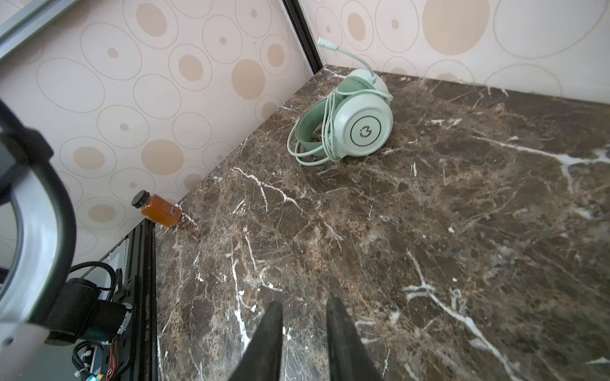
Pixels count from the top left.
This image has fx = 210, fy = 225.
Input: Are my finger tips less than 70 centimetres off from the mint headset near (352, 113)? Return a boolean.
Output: true
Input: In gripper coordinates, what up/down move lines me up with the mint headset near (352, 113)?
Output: 3.5 centimetres up
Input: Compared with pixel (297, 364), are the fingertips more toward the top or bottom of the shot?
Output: top
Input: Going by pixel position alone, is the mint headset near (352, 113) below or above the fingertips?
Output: above
